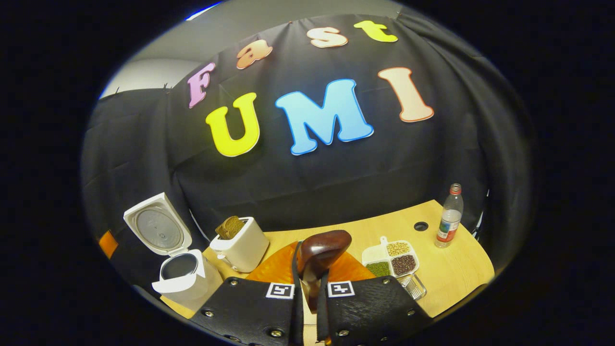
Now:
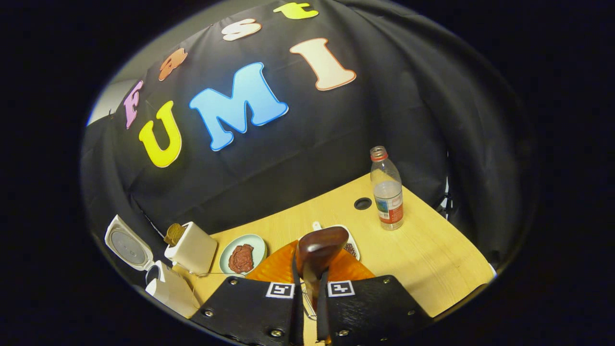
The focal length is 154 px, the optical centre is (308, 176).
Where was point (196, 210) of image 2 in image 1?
[251, 205]
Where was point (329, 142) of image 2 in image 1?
[401, 168]
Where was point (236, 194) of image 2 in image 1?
[308, 198]
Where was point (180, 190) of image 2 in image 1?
[244, 182]
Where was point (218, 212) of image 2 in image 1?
[280, 211]
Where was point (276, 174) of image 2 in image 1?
[353, 187]
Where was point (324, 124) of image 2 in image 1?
[400, 152]
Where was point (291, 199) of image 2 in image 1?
[358, 210]
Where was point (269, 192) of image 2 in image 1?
[341, 201]
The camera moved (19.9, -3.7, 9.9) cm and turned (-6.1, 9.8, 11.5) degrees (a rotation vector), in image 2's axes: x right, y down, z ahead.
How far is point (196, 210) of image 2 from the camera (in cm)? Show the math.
Match in image 1: (251, 205)
Lens distortion: too large to triangulate
Depth ≈ 60.9 cm
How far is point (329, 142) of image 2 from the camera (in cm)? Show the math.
Match in image 1: (401, 168)
Lens distortion: too large to triangulate
Depth ≈ 51.5 cm
